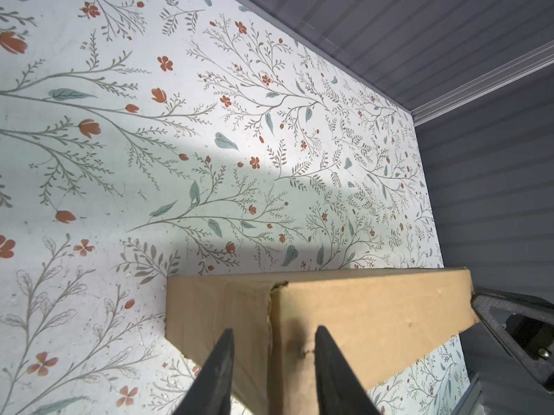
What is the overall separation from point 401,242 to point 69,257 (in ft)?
1.82

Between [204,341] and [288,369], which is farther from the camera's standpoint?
[204,341]

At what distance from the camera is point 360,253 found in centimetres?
41.8

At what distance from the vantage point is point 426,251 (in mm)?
594

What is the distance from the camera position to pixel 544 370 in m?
0.22

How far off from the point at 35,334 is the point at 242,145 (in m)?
0.24

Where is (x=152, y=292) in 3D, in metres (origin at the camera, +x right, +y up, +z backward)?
(-0.112, -0.071, -0.207)

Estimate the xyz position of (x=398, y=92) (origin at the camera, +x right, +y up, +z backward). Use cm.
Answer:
(35.1, 31.1, -67.8)

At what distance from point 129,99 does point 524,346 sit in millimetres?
456

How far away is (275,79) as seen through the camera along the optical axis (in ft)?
1.20

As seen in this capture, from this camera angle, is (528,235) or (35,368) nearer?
(35,368)

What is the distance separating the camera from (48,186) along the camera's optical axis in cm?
17.7

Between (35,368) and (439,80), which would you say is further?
(439,80)

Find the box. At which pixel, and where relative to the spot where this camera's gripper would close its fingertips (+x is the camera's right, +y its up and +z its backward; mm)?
(355, 315), offset (43, -2, -28)

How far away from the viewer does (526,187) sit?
586 millimetres

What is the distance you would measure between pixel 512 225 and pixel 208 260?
763 mm

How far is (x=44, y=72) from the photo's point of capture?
189 millimetres

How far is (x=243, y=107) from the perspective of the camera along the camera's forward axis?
12.39 inches
